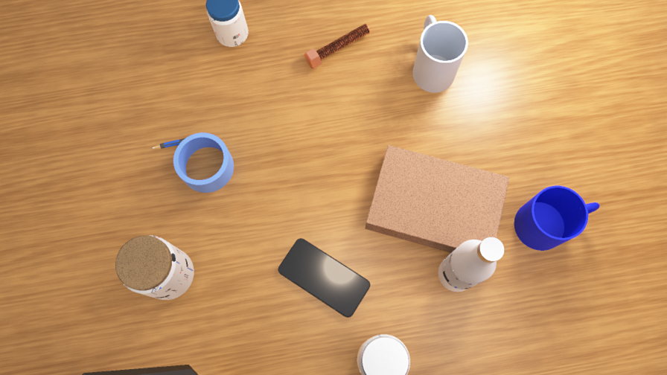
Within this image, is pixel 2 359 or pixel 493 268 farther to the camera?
pixel 2 359

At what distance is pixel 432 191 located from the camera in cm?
92.2

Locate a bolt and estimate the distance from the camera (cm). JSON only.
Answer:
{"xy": [335, 46], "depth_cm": 102.9}

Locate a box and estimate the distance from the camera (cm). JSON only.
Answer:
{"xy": [435, 201], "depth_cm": 91.7}

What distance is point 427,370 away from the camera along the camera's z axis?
0.889m

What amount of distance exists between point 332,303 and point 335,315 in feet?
0.068

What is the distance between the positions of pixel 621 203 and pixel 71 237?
936 millimetres

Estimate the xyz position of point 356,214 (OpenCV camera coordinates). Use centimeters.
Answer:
(4.0, 4.6, 96.2)

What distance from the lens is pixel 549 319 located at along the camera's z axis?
0.909 metres

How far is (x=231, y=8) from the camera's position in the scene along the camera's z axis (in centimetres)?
96.5

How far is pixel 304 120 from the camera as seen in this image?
101.2 centimetres

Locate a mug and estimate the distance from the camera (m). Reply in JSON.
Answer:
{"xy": [440, 47], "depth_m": 1.014}

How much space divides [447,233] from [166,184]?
19.13 inches

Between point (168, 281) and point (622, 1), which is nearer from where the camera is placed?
point (168, 281)

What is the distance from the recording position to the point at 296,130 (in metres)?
1.007

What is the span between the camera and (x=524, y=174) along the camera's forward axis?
0.977 metres

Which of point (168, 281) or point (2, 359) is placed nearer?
point (168, 281)

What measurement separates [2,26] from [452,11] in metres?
0.855

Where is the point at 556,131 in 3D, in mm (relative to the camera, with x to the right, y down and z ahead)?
(394, -99, 999)

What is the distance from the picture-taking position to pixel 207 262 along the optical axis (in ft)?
3.094
